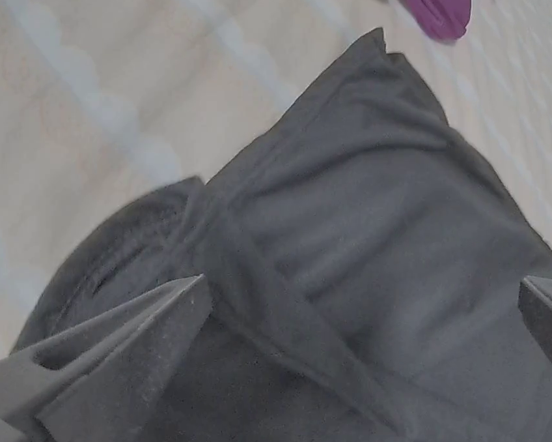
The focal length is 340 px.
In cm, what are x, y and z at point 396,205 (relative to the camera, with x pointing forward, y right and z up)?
(19.9, 7.2, 0.7)

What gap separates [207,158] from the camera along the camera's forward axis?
165mm

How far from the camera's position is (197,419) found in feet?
0.47

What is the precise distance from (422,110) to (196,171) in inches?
6.01

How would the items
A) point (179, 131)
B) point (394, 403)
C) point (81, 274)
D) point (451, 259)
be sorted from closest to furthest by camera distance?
point (81, 274)
point (179, 131)
point (394, 403)
point (451, 259)

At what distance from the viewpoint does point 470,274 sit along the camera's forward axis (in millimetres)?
223

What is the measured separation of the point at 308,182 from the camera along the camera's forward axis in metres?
0.18

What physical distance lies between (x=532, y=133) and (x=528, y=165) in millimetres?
54

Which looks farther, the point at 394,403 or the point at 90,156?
the point at 394,403

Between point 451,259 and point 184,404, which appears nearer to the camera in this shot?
point 184,404

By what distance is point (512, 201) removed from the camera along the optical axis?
0.856 ft

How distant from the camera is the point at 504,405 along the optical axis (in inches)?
9.52

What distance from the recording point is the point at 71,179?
0.14 metres

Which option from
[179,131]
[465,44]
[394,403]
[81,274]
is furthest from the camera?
[465,44]

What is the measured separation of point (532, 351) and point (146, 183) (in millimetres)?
354

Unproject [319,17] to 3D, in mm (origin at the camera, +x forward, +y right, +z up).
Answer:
(196, 25, 133)

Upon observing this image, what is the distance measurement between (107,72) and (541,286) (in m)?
0.19

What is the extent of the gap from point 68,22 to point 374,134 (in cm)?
17.5

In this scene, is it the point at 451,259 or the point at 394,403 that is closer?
the point at 394,403

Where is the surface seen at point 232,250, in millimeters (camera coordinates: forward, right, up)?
(159, -20, -13)

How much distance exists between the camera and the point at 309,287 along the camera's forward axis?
0.565 ft

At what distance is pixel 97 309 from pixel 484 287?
0.795ft

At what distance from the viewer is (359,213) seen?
188 mm
